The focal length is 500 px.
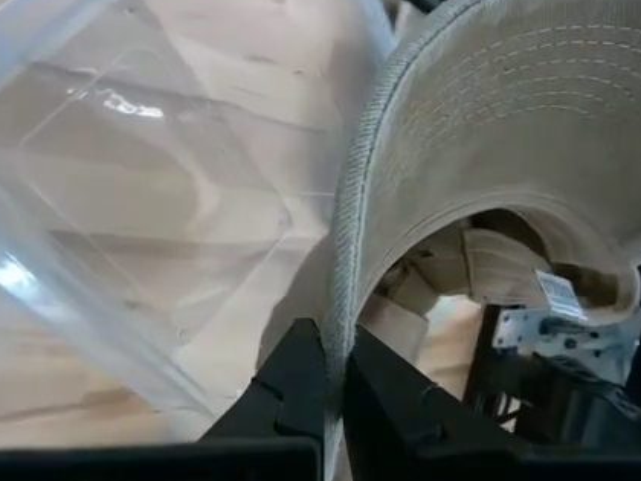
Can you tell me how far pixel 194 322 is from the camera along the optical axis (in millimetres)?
364

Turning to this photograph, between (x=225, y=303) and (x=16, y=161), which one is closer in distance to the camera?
(x=16, y=161)

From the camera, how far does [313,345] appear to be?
0.299 feet

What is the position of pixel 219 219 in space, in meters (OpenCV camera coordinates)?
(-0.075, -0.015, 0.362)

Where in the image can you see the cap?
(560,116)

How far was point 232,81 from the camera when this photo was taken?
1.139ft

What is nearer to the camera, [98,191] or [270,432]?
[270,432]

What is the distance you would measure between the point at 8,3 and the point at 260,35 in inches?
6.34

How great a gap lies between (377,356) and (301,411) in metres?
0.03

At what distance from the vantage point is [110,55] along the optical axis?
0.29 m

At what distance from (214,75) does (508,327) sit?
501 millimetres

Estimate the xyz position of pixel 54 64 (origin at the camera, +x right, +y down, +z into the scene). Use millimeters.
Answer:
(-149, -98, 269)

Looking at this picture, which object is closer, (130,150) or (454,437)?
(454,437)

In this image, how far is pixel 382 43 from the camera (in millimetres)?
433

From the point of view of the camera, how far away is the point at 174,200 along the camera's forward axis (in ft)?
1.10

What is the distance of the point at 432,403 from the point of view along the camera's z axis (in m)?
0.07

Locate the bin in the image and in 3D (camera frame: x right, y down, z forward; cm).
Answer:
[87, 177], at (-14.2, -3.8, 29.3)

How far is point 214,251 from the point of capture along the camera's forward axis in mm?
364
